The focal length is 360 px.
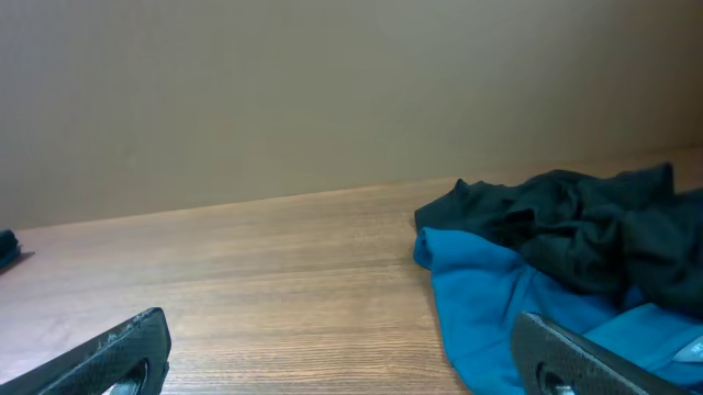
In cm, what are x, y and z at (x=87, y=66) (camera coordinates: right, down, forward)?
(-41.9, -21.0, 56.7)

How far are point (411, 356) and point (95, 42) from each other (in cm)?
63.6

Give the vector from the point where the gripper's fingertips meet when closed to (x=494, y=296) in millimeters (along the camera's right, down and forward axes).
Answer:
(132, 55, 224)

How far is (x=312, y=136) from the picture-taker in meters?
0.599

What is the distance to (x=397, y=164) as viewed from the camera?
2.012 feet

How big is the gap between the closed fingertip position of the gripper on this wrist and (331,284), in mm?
318

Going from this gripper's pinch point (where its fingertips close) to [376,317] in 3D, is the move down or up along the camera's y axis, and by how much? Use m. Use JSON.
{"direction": "down", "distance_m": 0.084}

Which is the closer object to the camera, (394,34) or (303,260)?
(303,260)

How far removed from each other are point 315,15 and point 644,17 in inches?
17.97

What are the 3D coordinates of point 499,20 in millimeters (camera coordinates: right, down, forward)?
(214, -250, 501)

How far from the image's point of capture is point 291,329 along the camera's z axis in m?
0.354

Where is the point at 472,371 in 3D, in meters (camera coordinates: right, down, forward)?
(0.096, 0.134, 0.271)

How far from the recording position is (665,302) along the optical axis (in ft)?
0.847

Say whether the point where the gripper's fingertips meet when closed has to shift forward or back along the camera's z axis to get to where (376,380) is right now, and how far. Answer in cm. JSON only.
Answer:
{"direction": "forward", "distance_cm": 19.3}

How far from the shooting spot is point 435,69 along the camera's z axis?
0.537 metres

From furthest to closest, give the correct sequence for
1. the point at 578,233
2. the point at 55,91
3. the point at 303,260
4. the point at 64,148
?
the point at 64,148
the point at 55,91
the point at 303,260
the point at 578,233

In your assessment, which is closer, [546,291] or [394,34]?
[546,291]

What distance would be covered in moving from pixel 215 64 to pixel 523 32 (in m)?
0.461

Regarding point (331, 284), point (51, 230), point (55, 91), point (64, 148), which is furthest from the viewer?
point (51, 230)

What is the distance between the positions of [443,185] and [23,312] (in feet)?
2.018

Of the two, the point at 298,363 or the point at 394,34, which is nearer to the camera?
the point at 298,363

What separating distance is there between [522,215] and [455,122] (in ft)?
0.841

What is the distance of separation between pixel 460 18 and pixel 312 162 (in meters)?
0.318

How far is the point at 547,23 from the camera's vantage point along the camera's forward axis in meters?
0.498

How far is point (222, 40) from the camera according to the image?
1.762 feet

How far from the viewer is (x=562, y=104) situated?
0.550 meters

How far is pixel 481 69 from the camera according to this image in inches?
20.99
